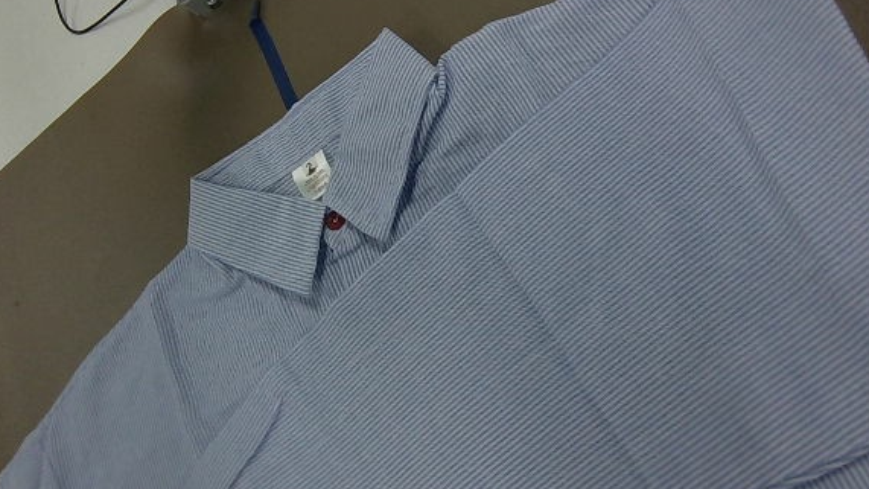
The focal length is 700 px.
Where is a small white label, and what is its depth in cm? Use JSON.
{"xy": [309, 177], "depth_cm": 42.3}
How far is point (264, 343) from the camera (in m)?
0.414
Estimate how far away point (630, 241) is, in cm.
32.4
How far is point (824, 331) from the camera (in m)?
0.279
